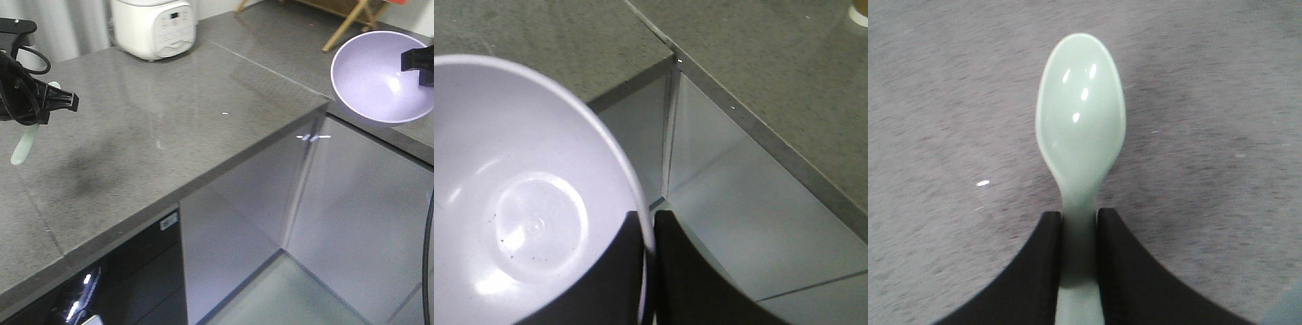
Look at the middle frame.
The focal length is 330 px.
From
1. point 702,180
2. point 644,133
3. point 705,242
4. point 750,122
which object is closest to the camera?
point 750,122

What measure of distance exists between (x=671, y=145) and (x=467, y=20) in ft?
1.472

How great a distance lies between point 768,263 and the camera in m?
0.718

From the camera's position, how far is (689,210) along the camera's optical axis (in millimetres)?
919

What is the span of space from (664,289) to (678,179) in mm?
768

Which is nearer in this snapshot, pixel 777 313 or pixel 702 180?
pixel 702 180

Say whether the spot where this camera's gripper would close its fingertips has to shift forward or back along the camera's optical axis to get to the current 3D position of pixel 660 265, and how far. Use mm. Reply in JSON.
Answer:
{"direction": "back", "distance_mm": 30}

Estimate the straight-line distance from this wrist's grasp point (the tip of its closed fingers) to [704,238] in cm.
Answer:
86.8

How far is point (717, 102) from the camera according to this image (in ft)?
1.658

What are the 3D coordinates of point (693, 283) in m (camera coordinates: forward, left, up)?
(0.074, -0.009, -0.029)

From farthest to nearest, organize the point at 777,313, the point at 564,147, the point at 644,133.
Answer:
1. the point at 777,313
2. the point at 644,133
3. the point at 564,147

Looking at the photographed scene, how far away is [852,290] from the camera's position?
0.516 metres

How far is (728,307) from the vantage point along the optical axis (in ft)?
0.210

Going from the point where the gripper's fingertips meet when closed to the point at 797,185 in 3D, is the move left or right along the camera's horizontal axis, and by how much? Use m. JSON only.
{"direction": "right", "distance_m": 0.200}

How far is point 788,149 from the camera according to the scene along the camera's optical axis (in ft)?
1.424

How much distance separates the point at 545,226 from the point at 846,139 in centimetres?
41.0

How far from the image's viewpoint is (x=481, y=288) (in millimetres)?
156

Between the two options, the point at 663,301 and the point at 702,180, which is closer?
the point at 663,301

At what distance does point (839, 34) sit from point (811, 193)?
0.875ft

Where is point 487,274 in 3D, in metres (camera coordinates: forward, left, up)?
(0.159, 0.077, -0.058)

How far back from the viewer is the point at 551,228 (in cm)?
16.1

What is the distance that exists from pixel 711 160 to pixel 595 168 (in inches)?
20.15

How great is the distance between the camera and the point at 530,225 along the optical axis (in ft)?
0.533

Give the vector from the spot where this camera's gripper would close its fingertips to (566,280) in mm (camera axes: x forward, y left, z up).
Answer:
(37, 39, -30)

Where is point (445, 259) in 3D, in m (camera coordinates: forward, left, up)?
(0.155, 0.094, -0.050)

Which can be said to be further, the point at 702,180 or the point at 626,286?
the point at 702,180

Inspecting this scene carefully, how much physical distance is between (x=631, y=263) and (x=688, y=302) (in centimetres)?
2.0
